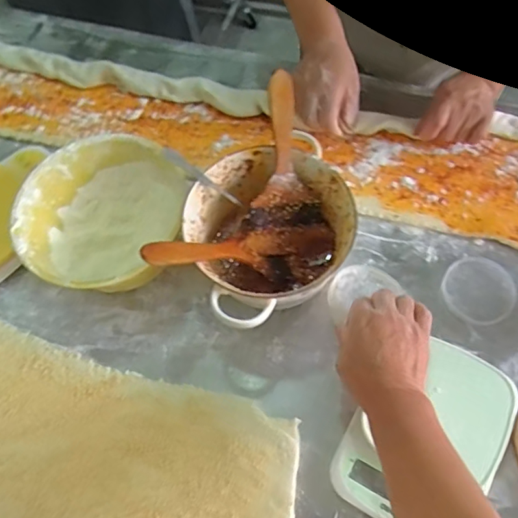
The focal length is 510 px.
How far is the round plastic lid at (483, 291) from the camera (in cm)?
61.3
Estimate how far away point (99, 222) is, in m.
0.59
